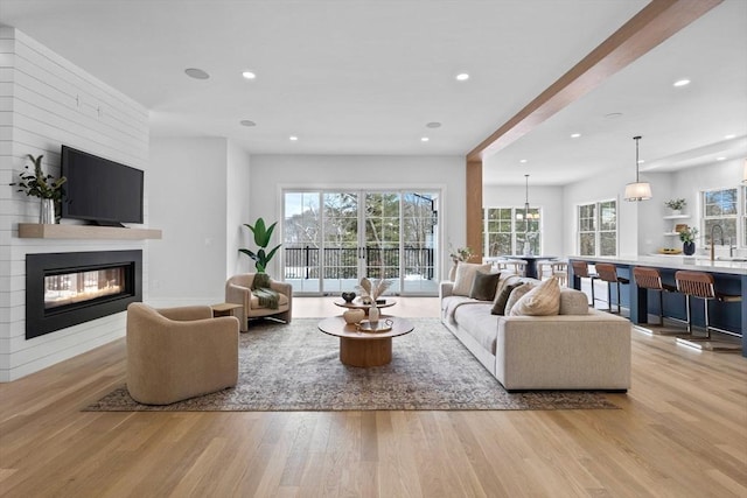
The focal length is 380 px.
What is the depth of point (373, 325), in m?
3.514
